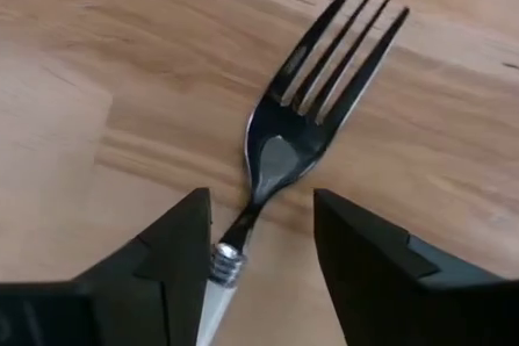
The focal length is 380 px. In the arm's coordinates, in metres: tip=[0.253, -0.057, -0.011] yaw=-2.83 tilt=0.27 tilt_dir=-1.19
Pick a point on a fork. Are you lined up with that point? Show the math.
Fork: pixel (295, 123)
Going straight down, the gripper lands at: (266, 199)
Error right in the picture: about 0.008 m
Error up in the picture: about 0.023 m
Picture right, in the arm's axes = (cos(yaw), sin(yaw)) = (cos(-2.83), sin(-2.83)) = (-0.952, -0.307)
Picture up, in the arm's axes = (-sin(yaw), cos(yaw)) = (0.307, -0.952)
Move = error right * picture right + error up * picture up = 0.008 * (-0.952, -0.307) + 0.023 * (0.307, -0.952) = (-0.001, -0.024) m
Target = tip + move = (0.253, -0.057) + (-0.001, -0.024) = (0.252, -0.081) m
Length of the move = sqrt((-0.001)^2 + (-0.024)^2) = 0.024 m
Lined up (within 0.02 m)? 0.024 >= 0.02, so no
